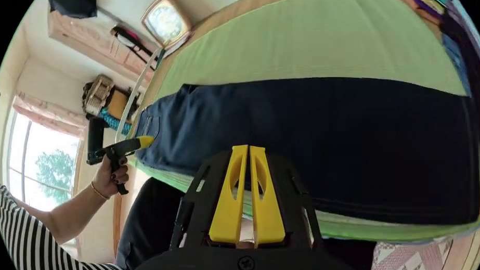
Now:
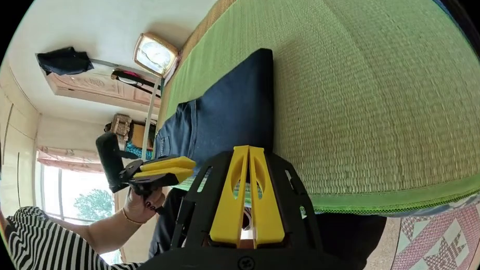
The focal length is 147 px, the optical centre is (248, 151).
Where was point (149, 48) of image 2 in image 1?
[163, 13]
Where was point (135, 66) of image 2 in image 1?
[140, 28]
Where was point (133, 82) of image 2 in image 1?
[131, 45]
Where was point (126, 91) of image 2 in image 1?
[119, 53]
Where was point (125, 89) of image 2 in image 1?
[119, 49]
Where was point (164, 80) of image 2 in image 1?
[164, 53]
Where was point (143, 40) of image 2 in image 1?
[160, 3]
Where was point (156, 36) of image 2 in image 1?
[176, 2]
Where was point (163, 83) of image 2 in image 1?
[162, 55]
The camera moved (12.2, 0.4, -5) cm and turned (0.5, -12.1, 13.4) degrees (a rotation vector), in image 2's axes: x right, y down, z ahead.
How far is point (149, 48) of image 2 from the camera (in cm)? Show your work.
In image 1: (163, 13)
Lens distortion: too large to triangulate
Depth ≈ 77.9 cm
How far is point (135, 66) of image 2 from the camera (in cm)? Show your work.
In image 1: (140, 28)
Lens distortion: too large to triangulate
Depth ≈ 96.8 cm
